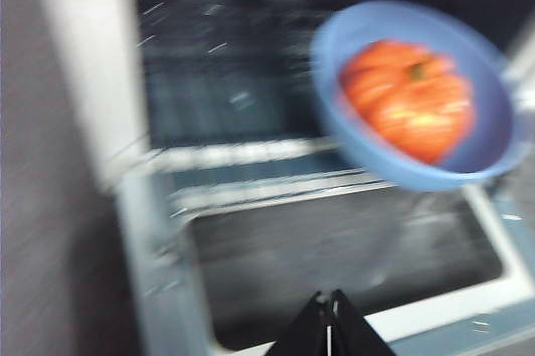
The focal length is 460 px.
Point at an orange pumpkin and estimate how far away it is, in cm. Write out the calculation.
Location: (405, 90)
Edges: (365, 48), (458, 141)
Span in the image = sqrt((458 - 365)**2 + (141 - 48)**2) = 132 px
Real span ~ 8.2 cm
Distance from the camera = focal length * real span / span in the image = 460 * 8.2 / 132 = 28.6 cm
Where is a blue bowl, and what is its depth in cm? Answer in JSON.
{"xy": [497, 144], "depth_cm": 28.7}
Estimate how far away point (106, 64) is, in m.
0.208
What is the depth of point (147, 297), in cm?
25.7
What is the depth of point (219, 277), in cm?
31.7
